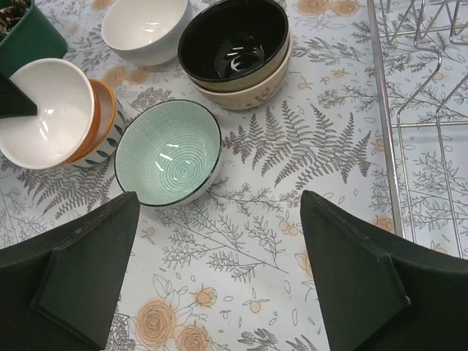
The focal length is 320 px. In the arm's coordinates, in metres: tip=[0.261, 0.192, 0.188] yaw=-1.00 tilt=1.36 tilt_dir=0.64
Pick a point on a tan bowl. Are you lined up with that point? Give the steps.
Tan bowl: pixel (251, 97)
Going straight down, the gripper lands at: (275, 261)
Offset right in the image: about -0.005 m
Offset up in the image: about 0.146 m
Image right, in the arm's axes = (cos(yaw), sin(yaw)) = (cos(-1.00), sin(-1.00)) = (0.540, -0.841)
Image up, in the arm's axes = (-sin(yaw), cos(yaw)) = (0.841, 0.540)
Move = offset right * image right + offset up * image up = -0.005 * (0.540, -0.841) + 0.146 * (0.841, 0.540) = (0.120, 0.083) m
Target = tip + move = (0.261, 0.192) + (0.120, 0.083) = (0.381, 0.275) m
Length of the move = sqrt(0.120^2 + 0.083^2) = 0.146 m
Lined up (within 0.02 m)? 0.146 >= 0.02, so no
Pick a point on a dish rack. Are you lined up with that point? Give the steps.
Dish rack: pixel (426, 25)
Going straight down, the gripper lands at: (275, 261)
Offset right in the image: about 0.186 m
Offset up in the image: about 0.240 m
Image right, in the arm's axes = (cos(yaw), sin(yaw)) = (cos(-1.00), sin(-1.00)) = (0.540, -0.841)
Image up, in the arm's axes = (-sin(yaw), cos(yaw)) = (0.841, 0.540)
Move = offset right * image right + offset up * image up = 0.186 * (0.540, -0.841) + 0.240 * (0.841, 0.540) = (0.302, -0.027) m
Target = tip + move = (0.261, 0.192) + (0.302, -0.027) = (0.563, 0.165) m
Length of the move = sqrt(0.302^2 + (-0.027)^2) = 0.303 m
Lined up (within 0.02 m)? 0.303 >= 0.02, so no
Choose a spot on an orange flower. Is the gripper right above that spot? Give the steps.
Orange flower: pixel (346, 6)
Going straight down, the gripper lands at: (275, 261)
Offset right in the image: about 0.111 m
Offset up in the image: about 0.293 m
Image right, in the arm's axes = (cos(yaw), sin(yaw)) = (cos(-1.00), sin(-1.00)) = (0.540, -0.841)
Image up, in the arm's axes = (-sin(yaw), cos(yaw)) = (0.841, 0.540)
Move = offset right * image right + offset up * image up = 0.111 * (0.540, -0.841) + 0.293 * (0.841, 0.540) = (0.306, 0.065) m
Target = tip + move = (0.261, 0.192) + (0.306, 0.065) = (0.567, 0.257) m
Length of the move = sqrt(0.306^2 + 0.065^2) = 0.313 m
Lined up (within 0.02 m)? 0.313 >= 0.02, so no
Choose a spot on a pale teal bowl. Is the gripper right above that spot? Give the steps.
Pale teal bowl: pixel (167, 161)
Going straight down, the gripper lands at: (275, 261)
Offset right in the image: about -0.107 m
Offset up in the image: about 0.107 m
Image right, in the arm's axes = (cos(yaw), sin(yaw)) = (cos(-1.00), sin(-1.00)) = (0.540, -0.841)
Image up, in the arm's axes = (-sin(yaw), cos(yaw)) = (0.841, 0.540)
Move = offset right * image right + offset up * image up = -0.107 * (0.540, -0.841) + 0.107 * (0.841, 0.540) = (0.032, 0.148) m
Target = tip + move = (0.261, 0.192) + (0.032, 0.148) = (0.293, 0.340) m
Length of the move = sqrt(0.032^2 + 0.148^2) = 0.151 m
Lined up (within 0.02 m)? 0.151 >= 0.02, so no
